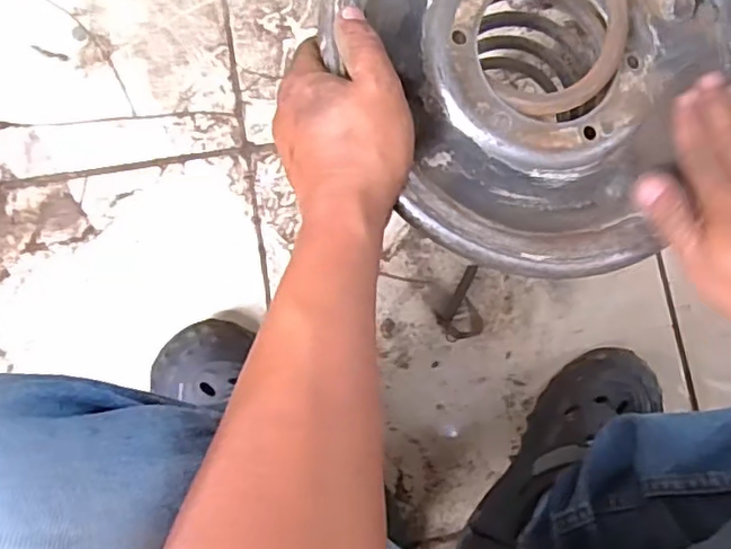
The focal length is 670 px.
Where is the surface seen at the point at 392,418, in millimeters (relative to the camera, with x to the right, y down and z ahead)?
(29, 139, 673)

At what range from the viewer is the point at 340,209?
1.046 ft

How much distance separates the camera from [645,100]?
39.6cm

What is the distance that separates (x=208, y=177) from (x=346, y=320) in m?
0.430

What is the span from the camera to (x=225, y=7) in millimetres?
689

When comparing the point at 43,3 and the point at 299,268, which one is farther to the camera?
the point at 43,3

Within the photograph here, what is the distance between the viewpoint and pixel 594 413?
0.608m

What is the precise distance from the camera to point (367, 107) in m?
0.332

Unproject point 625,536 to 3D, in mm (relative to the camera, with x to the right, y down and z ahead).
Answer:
(189, 187, 486)

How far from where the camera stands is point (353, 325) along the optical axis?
300 millimetres

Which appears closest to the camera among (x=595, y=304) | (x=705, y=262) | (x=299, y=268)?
(x=299, y=268)

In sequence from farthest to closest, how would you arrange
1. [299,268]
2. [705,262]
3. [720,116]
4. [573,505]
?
[573,505] → [720,116] → [705,262] → [299,268]

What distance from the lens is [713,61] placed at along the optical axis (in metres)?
0.395

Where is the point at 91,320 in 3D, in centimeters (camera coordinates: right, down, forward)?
(-26.1, 4.1, 68.6)

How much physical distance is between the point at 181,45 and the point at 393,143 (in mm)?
439

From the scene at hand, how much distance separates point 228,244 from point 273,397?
42.3cm

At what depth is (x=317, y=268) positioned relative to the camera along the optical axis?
304mm

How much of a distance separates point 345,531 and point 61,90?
0.584 meters

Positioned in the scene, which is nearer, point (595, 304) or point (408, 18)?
point (408, 18)

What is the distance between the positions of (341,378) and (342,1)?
211mm

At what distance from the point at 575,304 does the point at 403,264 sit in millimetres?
178

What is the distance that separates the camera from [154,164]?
0.687m

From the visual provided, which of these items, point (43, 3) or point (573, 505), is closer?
point (573, 505)
